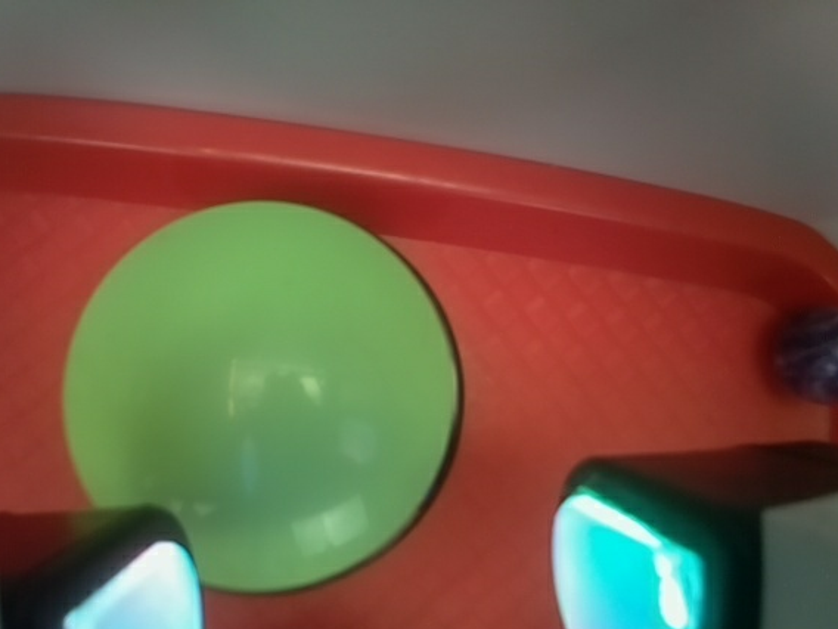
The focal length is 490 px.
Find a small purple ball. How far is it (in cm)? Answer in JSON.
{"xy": [826, 347], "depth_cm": 11.5}
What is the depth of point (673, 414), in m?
0.128
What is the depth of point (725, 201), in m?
0.119
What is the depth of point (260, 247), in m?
0.087
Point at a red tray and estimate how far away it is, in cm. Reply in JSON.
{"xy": [614, 306], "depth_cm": 12.9}
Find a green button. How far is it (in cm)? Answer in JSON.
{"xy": [263, 390], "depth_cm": 8.4}
